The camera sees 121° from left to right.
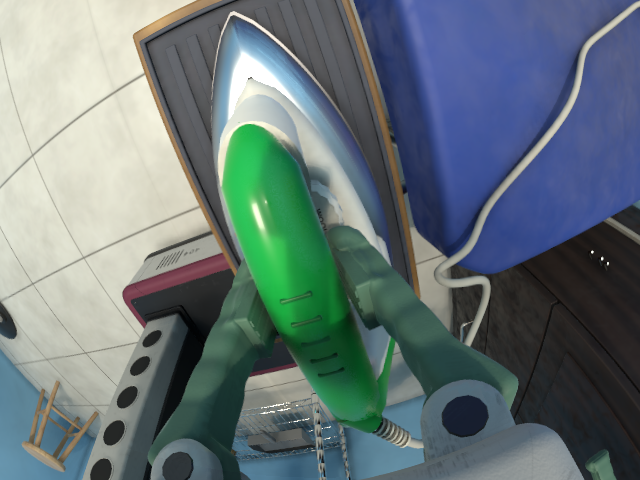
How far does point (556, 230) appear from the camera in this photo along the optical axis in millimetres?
254

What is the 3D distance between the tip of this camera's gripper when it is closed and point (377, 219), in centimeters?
7.4

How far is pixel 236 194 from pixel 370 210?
0.373 feet

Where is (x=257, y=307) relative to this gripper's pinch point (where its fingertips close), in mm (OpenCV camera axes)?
(-16, 12, -29)

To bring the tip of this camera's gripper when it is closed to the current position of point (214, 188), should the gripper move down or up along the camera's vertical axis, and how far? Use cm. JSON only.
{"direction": "up", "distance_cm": 4.9}

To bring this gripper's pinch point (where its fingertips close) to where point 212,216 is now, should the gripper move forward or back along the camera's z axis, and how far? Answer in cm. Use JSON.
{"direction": "forward", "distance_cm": 7.5}

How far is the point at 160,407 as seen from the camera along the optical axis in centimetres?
44.3

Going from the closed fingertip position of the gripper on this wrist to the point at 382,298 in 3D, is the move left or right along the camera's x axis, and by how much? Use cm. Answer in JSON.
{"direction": "right", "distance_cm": 2.6}

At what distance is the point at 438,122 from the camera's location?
20.0 cm

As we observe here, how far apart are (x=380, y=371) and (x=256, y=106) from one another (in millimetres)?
151

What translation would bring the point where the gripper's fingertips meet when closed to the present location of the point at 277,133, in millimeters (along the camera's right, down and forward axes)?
(-7, -48, -40)

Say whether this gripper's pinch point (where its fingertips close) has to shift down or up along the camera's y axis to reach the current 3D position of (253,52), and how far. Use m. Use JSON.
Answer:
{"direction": "up", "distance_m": 0.113}

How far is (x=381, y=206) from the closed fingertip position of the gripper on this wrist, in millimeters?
86

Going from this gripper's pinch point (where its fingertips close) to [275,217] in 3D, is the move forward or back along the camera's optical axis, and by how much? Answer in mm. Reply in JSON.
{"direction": "back", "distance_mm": 49}

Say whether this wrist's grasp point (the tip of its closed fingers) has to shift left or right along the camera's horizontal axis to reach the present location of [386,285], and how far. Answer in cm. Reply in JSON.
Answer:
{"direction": "right", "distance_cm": 2.7}

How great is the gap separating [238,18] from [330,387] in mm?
200

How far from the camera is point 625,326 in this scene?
0.28 metres

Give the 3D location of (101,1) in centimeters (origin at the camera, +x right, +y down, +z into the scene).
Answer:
(-59.2, -64.6, 48.1)

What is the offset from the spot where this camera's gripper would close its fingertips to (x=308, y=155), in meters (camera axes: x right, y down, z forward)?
(0.001, -0.054, 0.009)

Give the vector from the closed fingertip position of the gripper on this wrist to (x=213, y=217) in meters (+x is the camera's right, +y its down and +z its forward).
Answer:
(-0.071, -0.029, 0.076)
